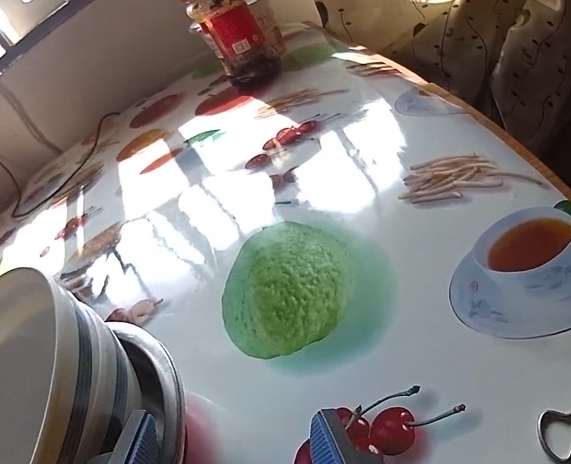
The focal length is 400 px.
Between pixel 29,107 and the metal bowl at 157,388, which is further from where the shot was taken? Pixel 29,107 is deeper.
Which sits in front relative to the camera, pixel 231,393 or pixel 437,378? Pixel 437,378, by the look of it.
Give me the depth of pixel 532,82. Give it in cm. 40.5 cm, roughly.
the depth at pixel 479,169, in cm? Depth: 21.3 cm.
